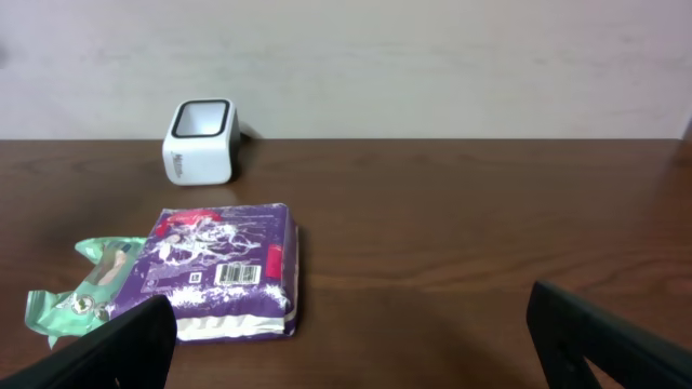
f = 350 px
To avoid the barcode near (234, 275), the gripper should sidestep right.
Since the barcode won't move, the green packet must go to the right in the image to meet it.
